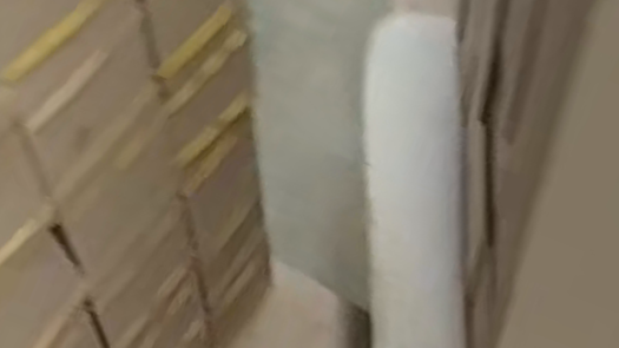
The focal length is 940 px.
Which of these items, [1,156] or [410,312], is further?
[410,312]

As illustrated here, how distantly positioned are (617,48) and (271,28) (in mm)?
1472

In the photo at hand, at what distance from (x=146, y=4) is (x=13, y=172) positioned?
13.5 cm

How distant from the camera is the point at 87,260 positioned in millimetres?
670

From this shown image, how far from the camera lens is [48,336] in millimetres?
676

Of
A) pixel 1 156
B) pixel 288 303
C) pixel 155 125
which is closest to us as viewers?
pixel 1 156

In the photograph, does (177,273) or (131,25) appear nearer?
(131,25)

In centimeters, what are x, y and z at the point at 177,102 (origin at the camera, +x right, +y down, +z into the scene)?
(-9.7, -5.4, 70.0)

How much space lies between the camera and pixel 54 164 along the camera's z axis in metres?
0.588

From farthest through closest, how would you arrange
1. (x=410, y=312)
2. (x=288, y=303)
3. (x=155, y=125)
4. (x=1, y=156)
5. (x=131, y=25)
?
1. (x=288, y=303)
2. (x=410, y=312)
3. (x=155, y=125)
4. (x=131, y=25)
5. (x=1, y=156)

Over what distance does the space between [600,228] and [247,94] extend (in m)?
0.354

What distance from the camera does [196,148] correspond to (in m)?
0.763

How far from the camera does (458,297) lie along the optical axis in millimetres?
800

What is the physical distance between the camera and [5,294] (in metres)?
0.601

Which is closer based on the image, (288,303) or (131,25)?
(131,25)

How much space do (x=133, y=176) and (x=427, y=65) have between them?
36.0 centimetres

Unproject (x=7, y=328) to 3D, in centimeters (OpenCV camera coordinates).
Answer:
(-19.3, 9.8, 62.3)

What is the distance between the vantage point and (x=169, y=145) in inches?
28.31

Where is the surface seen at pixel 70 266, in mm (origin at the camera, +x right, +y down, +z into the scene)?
(-162, 62, 656)

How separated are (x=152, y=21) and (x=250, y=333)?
1.668 ft

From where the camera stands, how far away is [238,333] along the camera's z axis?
3.430 feet

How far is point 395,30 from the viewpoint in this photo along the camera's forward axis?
3.193ft

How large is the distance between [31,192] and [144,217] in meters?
0.153
